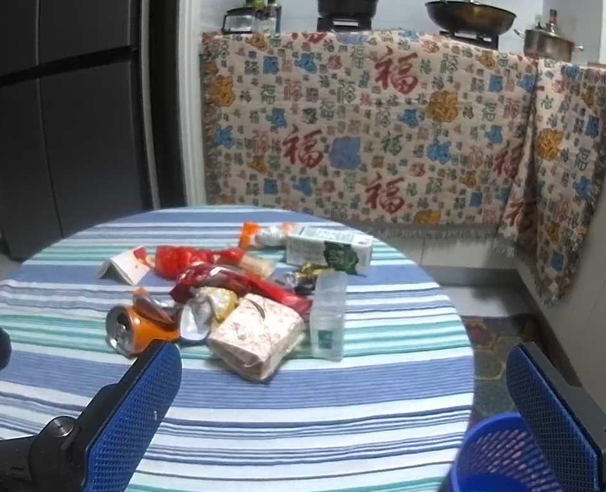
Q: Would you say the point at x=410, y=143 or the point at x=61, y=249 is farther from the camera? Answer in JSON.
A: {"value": "point at x=410, y=143"}
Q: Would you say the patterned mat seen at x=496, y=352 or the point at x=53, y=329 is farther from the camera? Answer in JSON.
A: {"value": "patterned mat seen at x=496, y=352"}
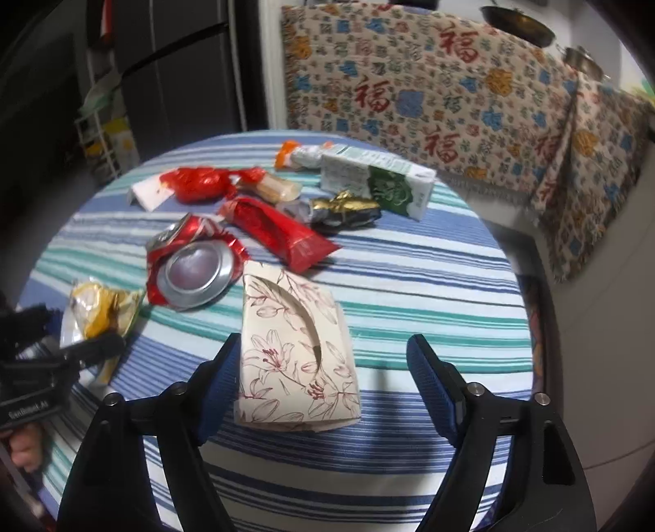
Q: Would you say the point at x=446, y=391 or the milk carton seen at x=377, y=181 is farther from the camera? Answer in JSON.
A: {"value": "milk carton seen at x=377, y=181"}
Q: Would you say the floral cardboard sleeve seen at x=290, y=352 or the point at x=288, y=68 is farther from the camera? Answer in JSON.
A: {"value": "point at x=288, y=68"}
